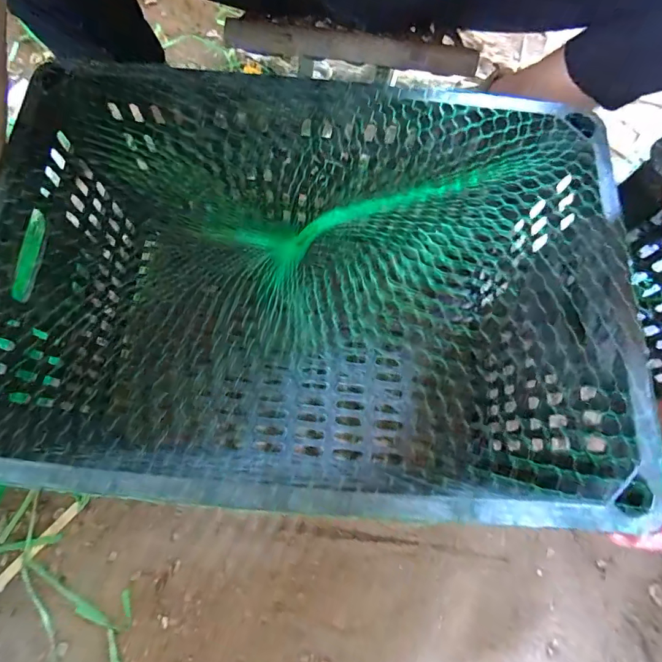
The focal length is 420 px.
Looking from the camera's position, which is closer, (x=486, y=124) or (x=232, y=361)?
(x=486, y=124)

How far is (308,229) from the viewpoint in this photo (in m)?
0.344

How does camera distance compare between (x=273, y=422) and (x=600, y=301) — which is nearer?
(x=600, y=301)

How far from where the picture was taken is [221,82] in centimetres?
30.7

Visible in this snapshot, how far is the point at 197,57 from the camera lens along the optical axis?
619 millimetres

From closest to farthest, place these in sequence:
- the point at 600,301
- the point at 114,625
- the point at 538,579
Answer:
the point at 600,301 < the point at 114,625 < the point at 538,579

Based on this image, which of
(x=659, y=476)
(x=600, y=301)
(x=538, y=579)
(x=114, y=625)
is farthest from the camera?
(x=538, y=579)

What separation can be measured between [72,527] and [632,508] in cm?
47.4

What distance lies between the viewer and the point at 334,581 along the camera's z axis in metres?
0.432

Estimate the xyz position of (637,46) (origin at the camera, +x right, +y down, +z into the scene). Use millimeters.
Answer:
(275, -259, 386)

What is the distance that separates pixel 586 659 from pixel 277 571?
0.996 ft

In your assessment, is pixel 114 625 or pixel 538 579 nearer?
pixel 114 625

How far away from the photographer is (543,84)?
43.8 centimetres

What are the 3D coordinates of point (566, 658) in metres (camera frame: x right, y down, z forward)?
(0.220, 0.306, 0.437)

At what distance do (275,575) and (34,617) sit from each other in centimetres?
23.3

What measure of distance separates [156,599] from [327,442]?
223 mm

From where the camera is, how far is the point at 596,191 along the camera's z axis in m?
0.309

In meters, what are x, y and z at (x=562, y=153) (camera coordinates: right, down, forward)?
(0.169, -0.133, 0.316)

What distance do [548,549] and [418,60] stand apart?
0.530 m

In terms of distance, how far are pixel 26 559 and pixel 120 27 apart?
20.35 inches

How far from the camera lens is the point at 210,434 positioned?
435 millimetres

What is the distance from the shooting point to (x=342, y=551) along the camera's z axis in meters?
0.440

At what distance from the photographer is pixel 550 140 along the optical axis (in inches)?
12.46
